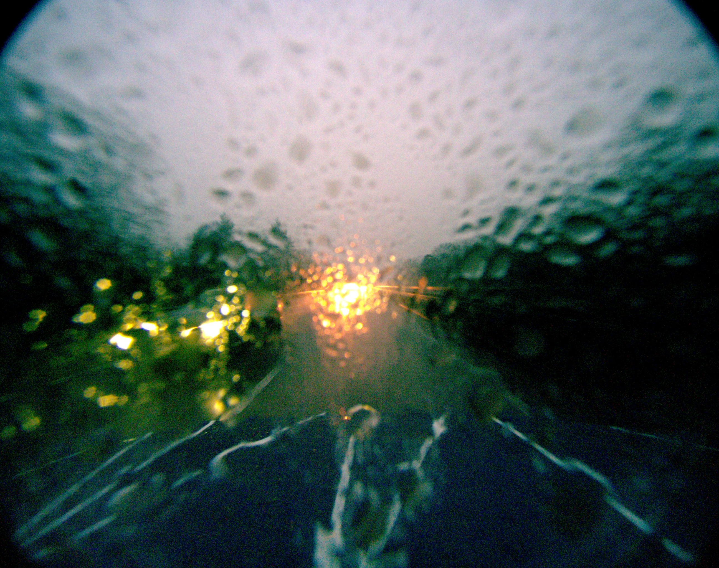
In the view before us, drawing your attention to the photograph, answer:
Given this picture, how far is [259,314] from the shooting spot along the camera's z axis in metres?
7.22

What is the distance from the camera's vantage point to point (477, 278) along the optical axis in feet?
222

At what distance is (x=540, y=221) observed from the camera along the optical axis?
4981cm

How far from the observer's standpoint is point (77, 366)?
19.7 ft

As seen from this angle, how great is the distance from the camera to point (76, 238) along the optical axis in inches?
1338

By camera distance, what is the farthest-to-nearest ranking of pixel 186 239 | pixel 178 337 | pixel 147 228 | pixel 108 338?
pixel 147 228
pixel 186 239
pixel 108 338
pixel 178 337

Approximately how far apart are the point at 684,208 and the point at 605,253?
14.8 metres

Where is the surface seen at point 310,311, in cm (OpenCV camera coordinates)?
(-328, 156, 1633)

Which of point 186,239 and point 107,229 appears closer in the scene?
point 186,239

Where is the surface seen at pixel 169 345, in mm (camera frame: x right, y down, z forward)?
(-3813, 1166, 5038)

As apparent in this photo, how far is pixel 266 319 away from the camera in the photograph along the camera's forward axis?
789 cm

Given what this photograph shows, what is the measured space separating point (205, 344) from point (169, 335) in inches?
28.5

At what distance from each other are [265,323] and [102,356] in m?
4.21

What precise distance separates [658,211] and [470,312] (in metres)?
38.4

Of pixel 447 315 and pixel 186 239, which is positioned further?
pixel 186 239

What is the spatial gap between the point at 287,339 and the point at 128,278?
1562cm

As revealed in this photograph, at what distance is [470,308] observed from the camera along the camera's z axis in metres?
8.45

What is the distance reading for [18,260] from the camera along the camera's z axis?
64.6ft

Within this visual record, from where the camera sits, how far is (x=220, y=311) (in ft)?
20.1

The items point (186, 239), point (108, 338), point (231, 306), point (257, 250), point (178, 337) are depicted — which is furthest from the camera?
point (257, 250)

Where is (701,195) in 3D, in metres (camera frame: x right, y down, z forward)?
(33.75, -9.00, 25.05)

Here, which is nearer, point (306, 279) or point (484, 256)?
point (484, 256)

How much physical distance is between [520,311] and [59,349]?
13.8m
